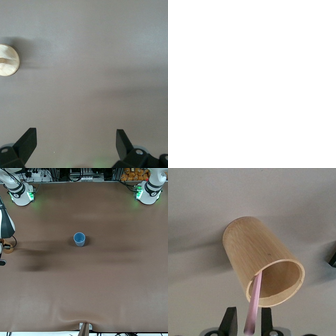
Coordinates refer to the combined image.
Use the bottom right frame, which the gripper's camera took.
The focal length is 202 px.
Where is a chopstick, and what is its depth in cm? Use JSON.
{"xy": [255, 293], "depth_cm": 19.5}
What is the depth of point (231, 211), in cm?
31.7
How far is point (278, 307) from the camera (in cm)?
50.2
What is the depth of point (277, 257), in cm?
23.8
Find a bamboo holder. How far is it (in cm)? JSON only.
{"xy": [261, 261], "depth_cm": 23.6}
